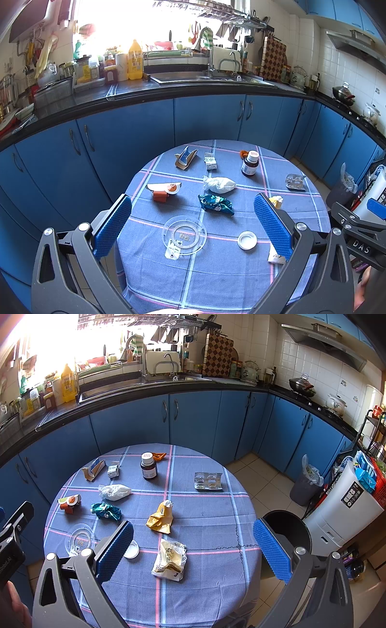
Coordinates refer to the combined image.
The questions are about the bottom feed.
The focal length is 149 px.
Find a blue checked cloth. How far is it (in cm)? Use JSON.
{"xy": [207, 514], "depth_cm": 33.5}
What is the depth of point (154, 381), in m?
0.845
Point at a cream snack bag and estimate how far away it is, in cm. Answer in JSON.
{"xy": [170, 559], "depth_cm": 22.4}
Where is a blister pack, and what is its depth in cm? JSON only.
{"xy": [208, 481], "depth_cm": 40.4}
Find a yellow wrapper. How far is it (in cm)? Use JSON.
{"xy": [160, 517], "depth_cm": 30.3}
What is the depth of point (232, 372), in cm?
131.1
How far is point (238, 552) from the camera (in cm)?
27.1
